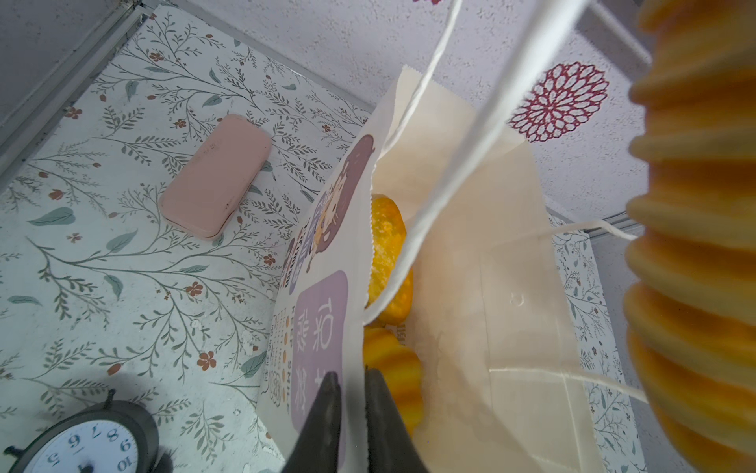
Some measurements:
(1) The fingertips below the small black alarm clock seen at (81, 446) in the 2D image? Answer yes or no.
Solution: no
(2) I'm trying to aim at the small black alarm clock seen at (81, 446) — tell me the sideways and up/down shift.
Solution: left by 0.22 metres, then down by 0.15 metres
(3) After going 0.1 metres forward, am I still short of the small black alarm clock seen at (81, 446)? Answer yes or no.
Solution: no
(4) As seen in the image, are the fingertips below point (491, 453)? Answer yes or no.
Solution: no
